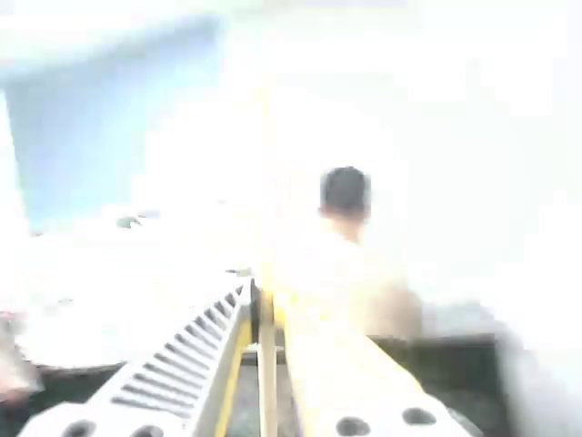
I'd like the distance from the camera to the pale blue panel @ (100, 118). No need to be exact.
Roughly 1.8 metres.
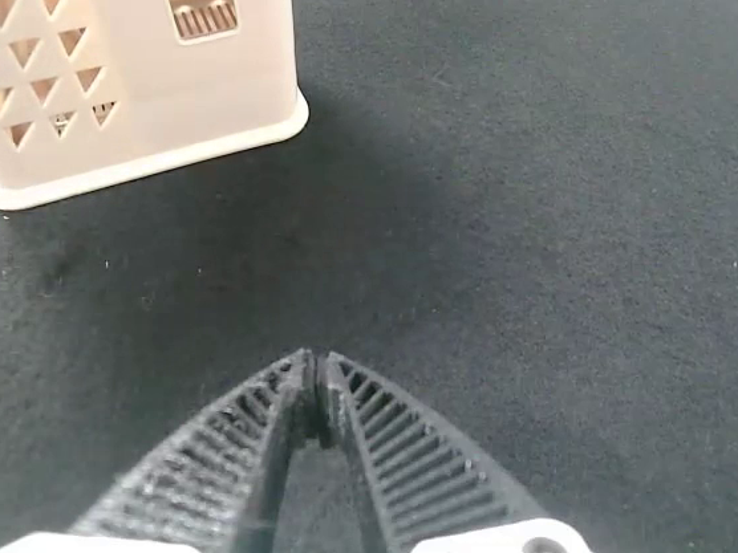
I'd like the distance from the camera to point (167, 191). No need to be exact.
Roughly 0.3 metres.
